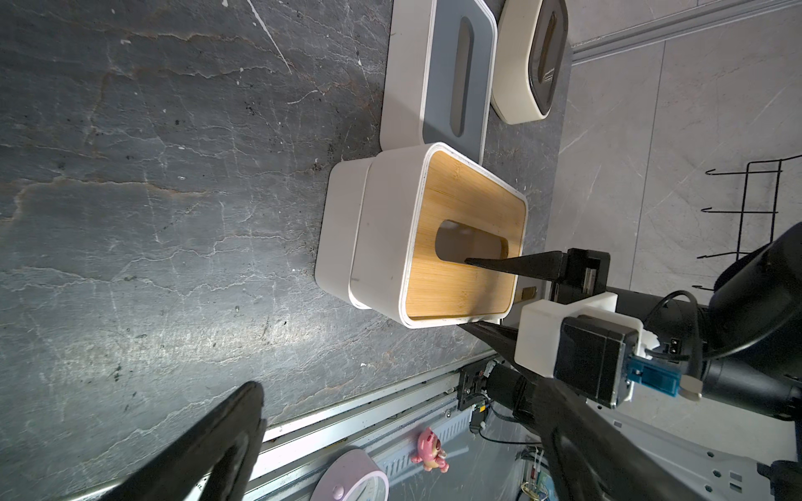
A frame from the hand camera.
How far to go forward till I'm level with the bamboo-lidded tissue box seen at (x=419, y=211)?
Roughly 11.2 centimetres.

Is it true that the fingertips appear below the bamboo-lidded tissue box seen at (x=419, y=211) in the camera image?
Yes.

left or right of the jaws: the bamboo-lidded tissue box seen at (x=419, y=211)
Right.

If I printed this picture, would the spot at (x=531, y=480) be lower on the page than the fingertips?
Yes.

